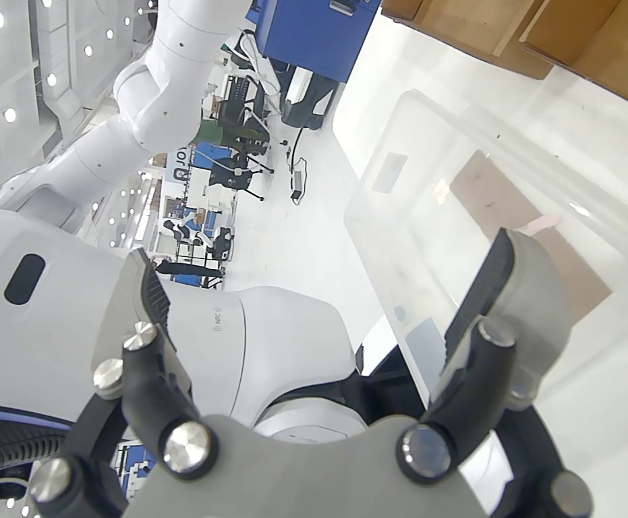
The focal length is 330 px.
Relative to the camera, is pixel column 477, row 404 farther off than pixel column 390, row 108?
Answer:
nope
How far is pixel column 624, row 208 from me, looking through this camera in inches?
Answer:
approx. 9.7 inches
quick check: pixel column 376, row 42 or pixel column 108, row 69 closer to cam?
Answer:
pixel column 376, row 42
How far back from the lens is pixel column 624, row 442 in inches?
Answer:
approx. 9.3 inches
how far between pixel column 477, row 404 and pixel column 376, row 42
Use inches.
Answer:
approx. 28.0 inches
From this vantage point, how far off is pixel column 54, row 91 in inches?
Answer:
approx. 158.4 inches
